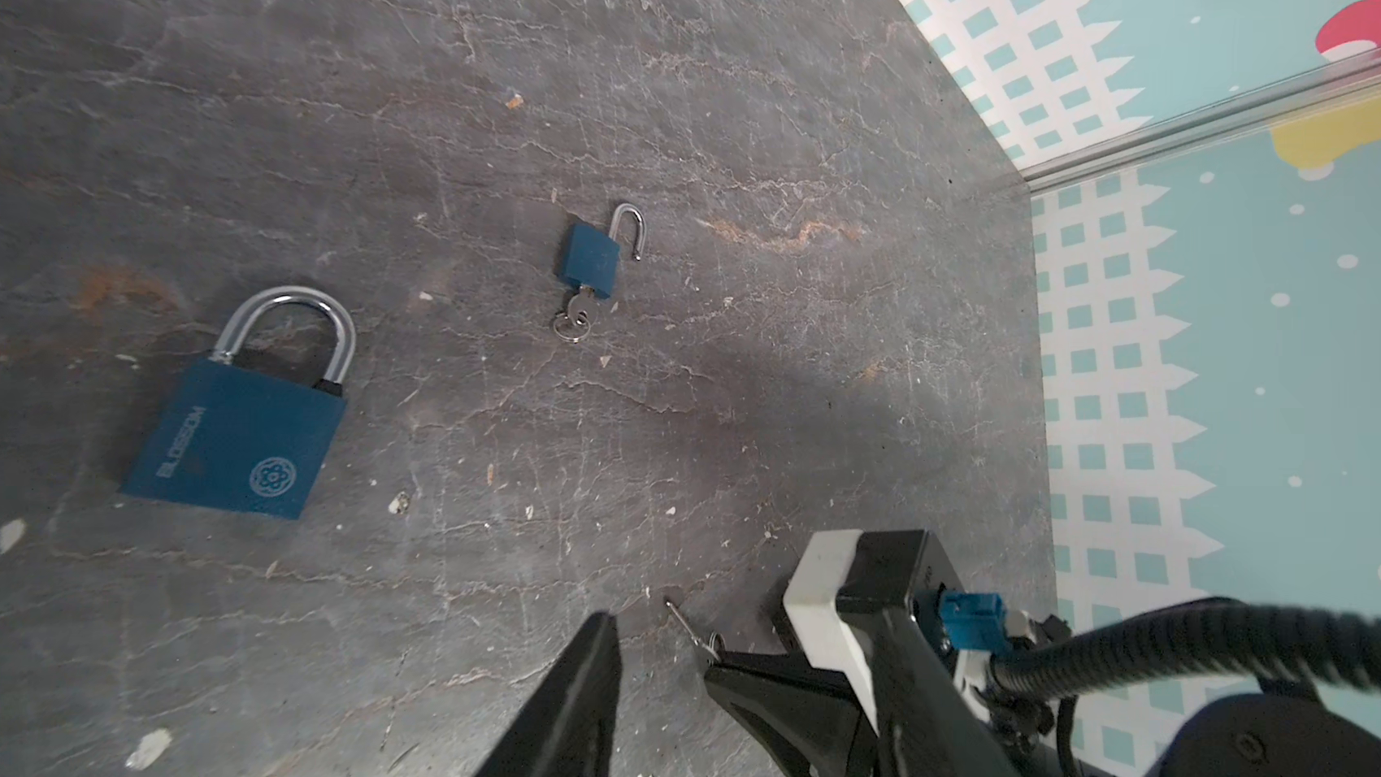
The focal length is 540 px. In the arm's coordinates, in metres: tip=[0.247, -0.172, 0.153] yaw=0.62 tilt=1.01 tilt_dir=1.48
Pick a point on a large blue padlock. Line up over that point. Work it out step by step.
Large blue padlock: at (236, 449)
Where the gripper would land: (437, 560)
Error right in the picture: about -0.059 m
Error up in the picture: about 0.034 m
Picture right, in the arm's axes = (cos(yaw), sin(yaw)) = (cos(0.62), sin(0.62)) = (0.814, 0.581)
Picture up, in the arm's axes = (-sin(yaw), cos(yaw)) = (-0.581, 0.814)
Move = error right * picture right + error up * picture up = -0.059 * (0.814, 0.581) + 0.034 * (-0.581, 0.814) = (-0.068, -0.007) m
Target = tip + move = (0.247, -0.172) + (-0.068, -0.007) = (0.179, -0.179) m
Length of the move = sqrt((-0.068)^2 + (-0.007)^2) = 0.068 m
Lined up before moving (within 0.02 m)? 0.068 >= 0.02, so no
